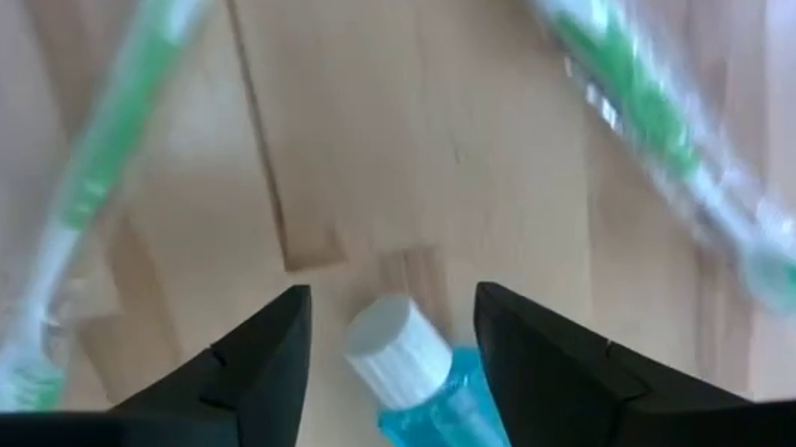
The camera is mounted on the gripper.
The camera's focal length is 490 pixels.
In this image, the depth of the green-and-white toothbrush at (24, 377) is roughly 121 millimeters.
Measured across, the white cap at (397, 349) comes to 23 millimeters.
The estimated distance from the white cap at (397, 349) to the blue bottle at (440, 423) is 28 millimeters.
